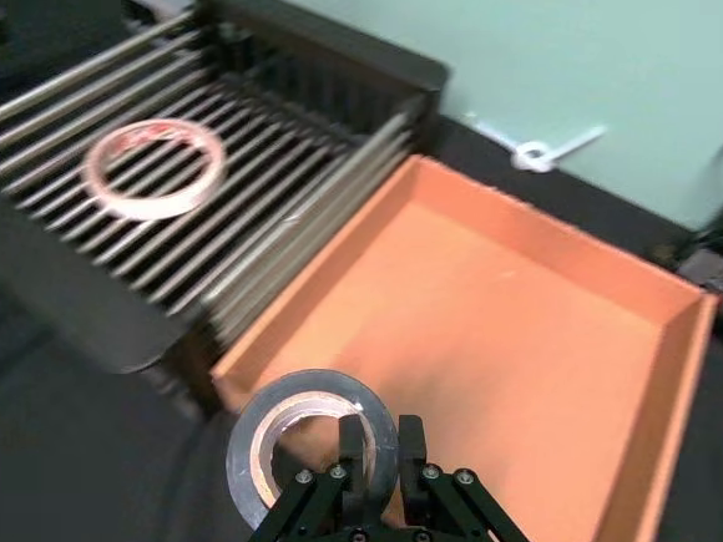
camera to pixel (38,209) distance pls
[metres] Just the number.
0.334
Find the real distance, not the image one, between pixel (38,209) and pixel (489,472). [metres] Just the number.
0.333
From where the camera is, is pixel (608,482) the more distant one compared to pixel (369,288)? Reply YES or NO.
NO
